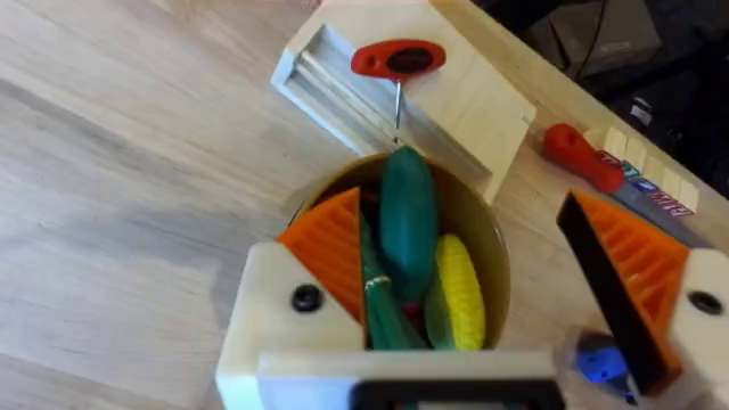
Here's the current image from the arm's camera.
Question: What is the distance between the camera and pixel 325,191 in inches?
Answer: 9 in.

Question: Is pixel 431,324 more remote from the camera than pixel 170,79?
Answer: Nope.

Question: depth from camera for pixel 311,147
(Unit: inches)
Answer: 13 in.

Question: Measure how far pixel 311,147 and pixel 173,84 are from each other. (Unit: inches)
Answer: 4 in.

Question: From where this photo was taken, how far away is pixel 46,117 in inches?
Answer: 10 in.

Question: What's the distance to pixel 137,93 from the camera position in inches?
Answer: 11 in.

